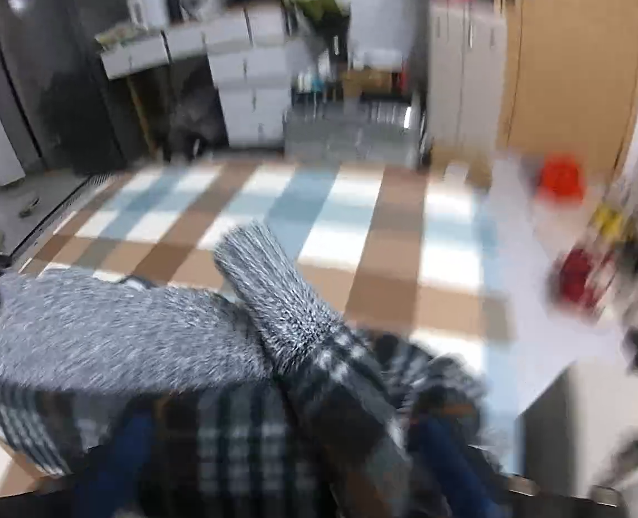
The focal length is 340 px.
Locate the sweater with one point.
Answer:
(254, 430)

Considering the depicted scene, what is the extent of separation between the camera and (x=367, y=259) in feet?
1.205

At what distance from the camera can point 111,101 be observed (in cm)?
142.4

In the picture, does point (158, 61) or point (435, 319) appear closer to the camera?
point (435, 319)

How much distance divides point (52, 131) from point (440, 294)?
2.408 metres

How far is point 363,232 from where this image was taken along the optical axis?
1.320ft

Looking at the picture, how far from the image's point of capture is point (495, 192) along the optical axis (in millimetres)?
1289

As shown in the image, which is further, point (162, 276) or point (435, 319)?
point (162, 276)

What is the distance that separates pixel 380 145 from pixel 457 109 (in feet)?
1.207

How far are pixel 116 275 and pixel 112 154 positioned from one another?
63.68 inches

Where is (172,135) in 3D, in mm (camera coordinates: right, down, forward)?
(-731, -665, 1578)

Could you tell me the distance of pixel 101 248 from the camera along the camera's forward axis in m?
0.433

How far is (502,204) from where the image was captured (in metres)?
1.219

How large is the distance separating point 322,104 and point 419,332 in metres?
1.009

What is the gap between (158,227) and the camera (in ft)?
1.489

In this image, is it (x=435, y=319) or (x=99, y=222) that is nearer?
(x=435, y=319)

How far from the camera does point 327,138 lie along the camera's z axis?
1159mm

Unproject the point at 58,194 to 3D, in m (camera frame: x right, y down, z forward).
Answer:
(-1.536, -0.460, 1.610)
